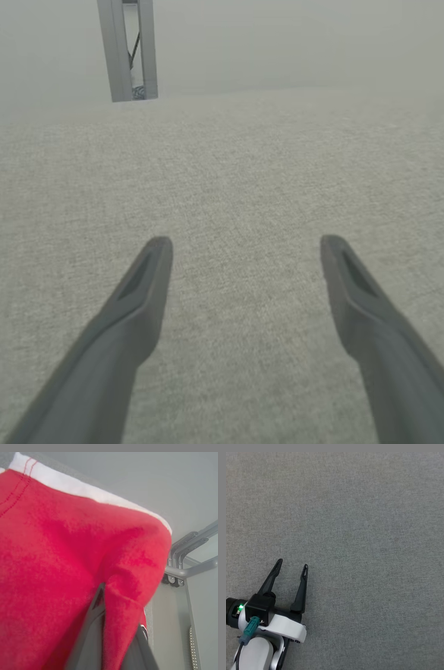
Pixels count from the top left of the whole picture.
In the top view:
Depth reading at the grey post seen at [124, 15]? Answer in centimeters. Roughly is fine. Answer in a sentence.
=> The depth of the grey post seen at [124, 15] is 48 cm.
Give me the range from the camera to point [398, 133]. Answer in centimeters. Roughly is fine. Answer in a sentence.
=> The camera is separated from point [398, 133] by 25 cm.
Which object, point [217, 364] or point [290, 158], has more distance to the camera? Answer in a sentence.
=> Out of point [217, 364] and point [290, 158], the one further from the camera is point [290, 158].
